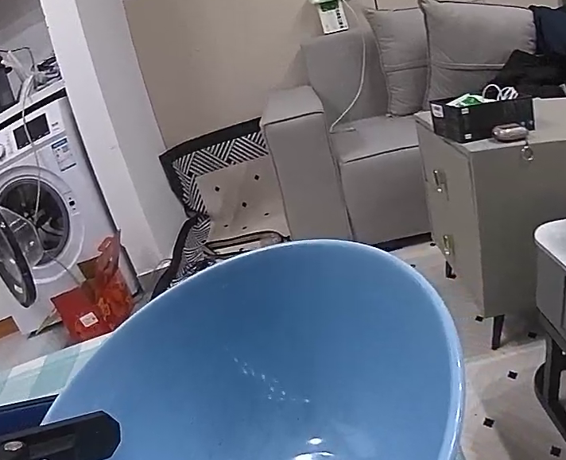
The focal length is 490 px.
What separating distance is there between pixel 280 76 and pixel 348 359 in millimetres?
2057

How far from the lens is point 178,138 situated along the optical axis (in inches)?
87.62

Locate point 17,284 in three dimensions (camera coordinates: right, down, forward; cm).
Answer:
(-102.7, 13.5, 168.2)

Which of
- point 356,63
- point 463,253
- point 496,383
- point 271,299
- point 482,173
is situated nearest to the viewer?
point 271,299

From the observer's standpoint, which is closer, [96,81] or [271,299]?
[271,299]

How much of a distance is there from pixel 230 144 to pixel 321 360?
6.811 feet

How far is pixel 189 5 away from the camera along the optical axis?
197.6 cm

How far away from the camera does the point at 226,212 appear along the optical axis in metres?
2.326

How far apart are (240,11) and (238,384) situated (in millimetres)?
2071

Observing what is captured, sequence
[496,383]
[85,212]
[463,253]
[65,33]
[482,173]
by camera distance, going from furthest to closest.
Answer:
[85,212], [65,33], [463,253], [496,383], [482,173]

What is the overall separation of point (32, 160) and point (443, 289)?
1.491 m

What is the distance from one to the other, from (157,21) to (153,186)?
76.0cm

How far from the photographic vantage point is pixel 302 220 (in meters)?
1.551

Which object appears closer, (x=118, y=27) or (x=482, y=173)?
(x=482, y=173)

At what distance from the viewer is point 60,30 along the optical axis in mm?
1513

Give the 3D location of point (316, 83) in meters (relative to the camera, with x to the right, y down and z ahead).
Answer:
(0.118, -0.622, 1.984)

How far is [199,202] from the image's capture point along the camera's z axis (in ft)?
7.538

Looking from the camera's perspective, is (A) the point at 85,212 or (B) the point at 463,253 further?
(A) the point at 85,212

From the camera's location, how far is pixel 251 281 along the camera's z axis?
206 mm

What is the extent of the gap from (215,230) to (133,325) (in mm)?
2070

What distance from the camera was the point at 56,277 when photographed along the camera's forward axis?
5.918ft

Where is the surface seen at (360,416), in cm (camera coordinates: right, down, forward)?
(2.9, 7.0, 17.3)

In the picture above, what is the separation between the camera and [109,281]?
169.3 cm
